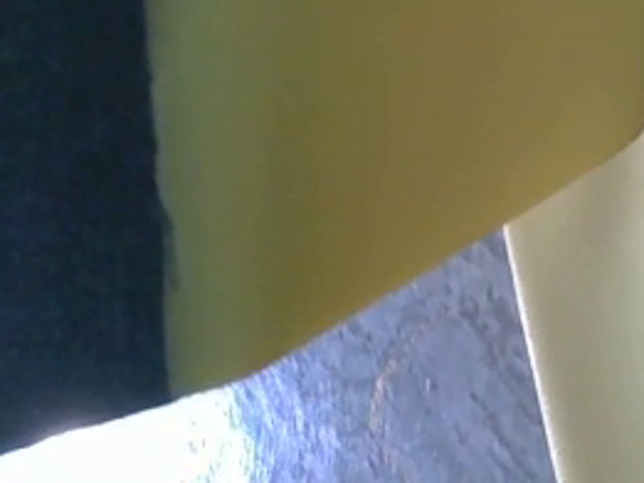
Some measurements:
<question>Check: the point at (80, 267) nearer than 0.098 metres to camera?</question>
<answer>Yes.</answer>
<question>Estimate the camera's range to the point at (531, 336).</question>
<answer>Around 0.083 metres.</answer>
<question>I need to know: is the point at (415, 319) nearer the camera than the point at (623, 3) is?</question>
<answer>No.</answer>
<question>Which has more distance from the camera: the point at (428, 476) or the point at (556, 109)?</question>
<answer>The point at (428, 476).</answer>
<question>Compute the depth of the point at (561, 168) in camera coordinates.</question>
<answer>Around 0.062 metres.</answer>
